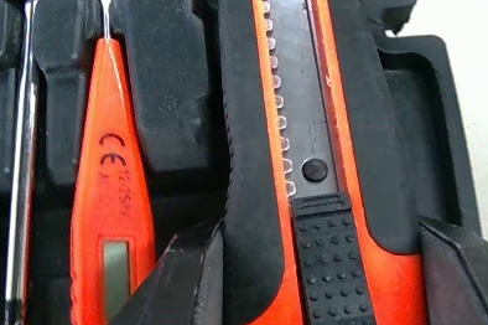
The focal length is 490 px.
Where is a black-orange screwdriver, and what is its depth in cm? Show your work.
Position in the image: (113, 249)
Edge pixels: (76, 187), (146, 187)
Apparent size = 146 - 76 = 70 px
True size ≈ 1.4 cm
Depth = focal length * true size / apparent size = 490 * 1.4 / 70 = 9.8 cm
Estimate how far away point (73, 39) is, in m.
0.110
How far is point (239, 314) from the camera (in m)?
0.091
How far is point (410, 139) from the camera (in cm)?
10.7
